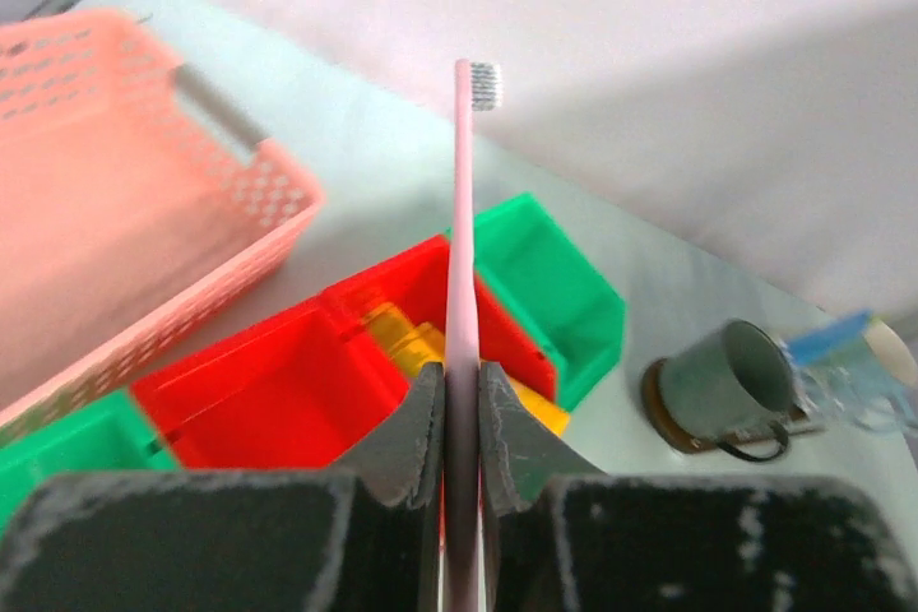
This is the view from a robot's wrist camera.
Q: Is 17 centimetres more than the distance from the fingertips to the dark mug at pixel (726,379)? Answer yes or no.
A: no
